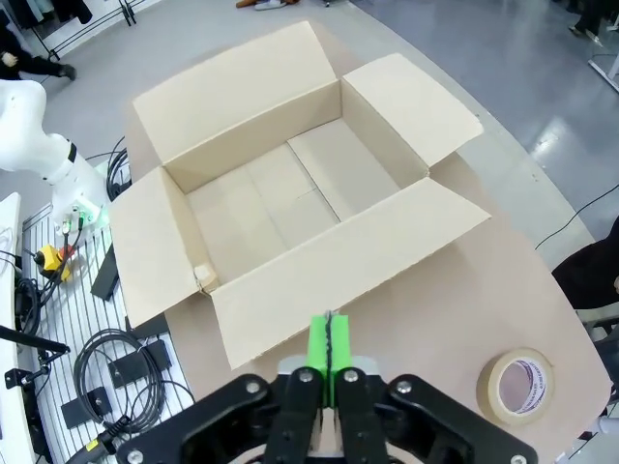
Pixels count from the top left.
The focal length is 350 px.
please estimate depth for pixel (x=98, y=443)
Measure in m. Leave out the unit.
0.527
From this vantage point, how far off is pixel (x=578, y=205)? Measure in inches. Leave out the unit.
57.1
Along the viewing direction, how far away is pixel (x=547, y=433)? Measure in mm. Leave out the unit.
373
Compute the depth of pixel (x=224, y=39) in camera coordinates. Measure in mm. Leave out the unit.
2378
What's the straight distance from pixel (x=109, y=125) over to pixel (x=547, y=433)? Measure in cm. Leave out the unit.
272.1
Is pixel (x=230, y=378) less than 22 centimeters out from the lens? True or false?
False
